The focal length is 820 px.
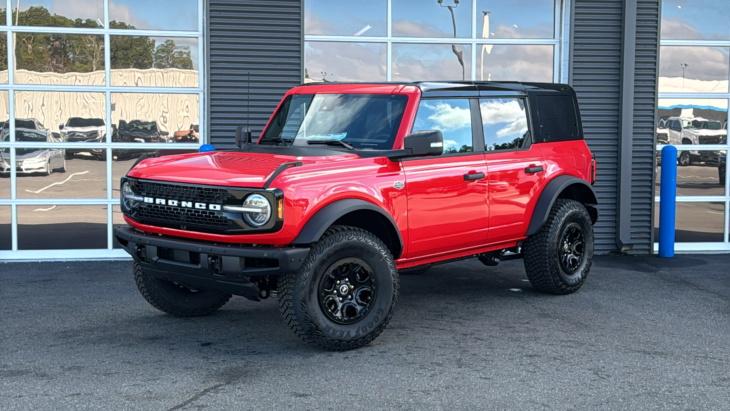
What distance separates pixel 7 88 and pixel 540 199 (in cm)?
619

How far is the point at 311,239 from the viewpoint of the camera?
5332 millimetres

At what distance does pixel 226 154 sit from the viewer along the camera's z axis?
6.42 m

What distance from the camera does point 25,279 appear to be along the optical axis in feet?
27.3

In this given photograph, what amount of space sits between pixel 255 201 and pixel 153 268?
103 cm

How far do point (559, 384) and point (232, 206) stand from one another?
2326 mm

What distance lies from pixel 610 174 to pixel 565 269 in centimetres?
312

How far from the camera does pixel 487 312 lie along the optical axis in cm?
691

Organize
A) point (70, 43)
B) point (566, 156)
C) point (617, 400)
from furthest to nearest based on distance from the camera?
1. point (70, 43)
2. point (566, 156)
3. point (617, 400)

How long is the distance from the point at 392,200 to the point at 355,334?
3.36ft

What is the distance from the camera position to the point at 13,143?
31.0ft

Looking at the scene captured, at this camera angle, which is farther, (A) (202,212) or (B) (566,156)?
(B) (566,156)

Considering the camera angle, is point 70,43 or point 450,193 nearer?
point 450,193

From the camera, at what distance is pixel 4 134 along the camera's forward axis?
9469mm

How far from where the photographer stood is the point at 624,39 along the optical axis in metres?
10.1

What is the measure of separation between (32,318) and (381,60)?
5320 millimetres

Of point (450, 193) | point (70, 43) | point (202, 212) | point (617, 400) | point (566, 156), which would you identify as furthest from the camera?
point (70, 43)

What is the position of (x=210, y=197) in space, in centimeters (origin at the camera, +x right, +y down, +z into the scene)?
(-103, -5, 544)

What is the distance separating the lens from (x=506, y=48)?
1038cm

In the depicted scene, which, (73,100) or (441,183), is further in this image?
(73,100)

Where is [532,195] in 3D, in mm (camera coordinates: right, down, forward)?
(1474, -86, 7215)

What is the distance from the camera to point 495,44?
407 inches

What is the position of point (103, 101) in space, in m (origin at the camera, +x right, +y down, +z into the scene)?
(-3.08, -1.23, 9.65)
